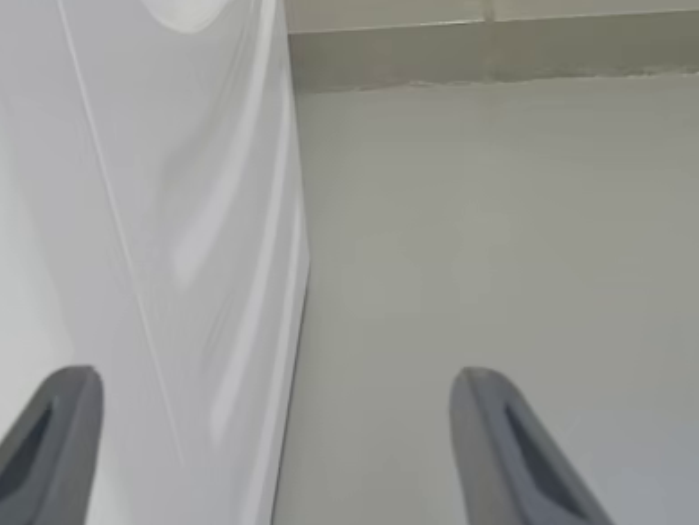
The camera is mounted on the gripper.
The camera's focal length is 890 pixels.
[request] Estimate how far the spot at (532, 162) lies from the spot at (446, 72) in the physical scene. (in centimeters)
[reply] ~16.8 cm.
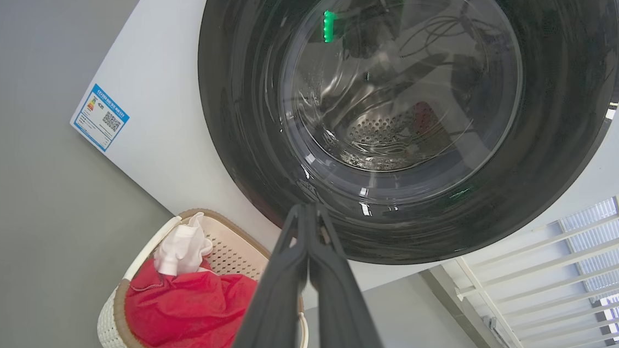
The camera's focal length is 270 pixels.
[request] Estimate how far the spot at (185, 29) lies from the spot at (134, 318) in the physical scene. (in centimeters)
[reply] ~35.5 cm.
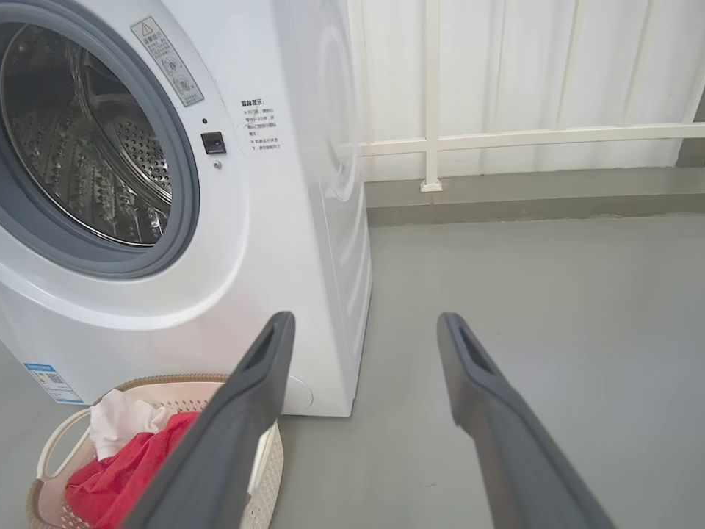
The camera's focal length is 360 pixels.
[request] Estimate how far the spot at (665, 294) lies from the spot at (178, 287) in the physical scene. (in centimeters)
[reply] ~94.7 cm.
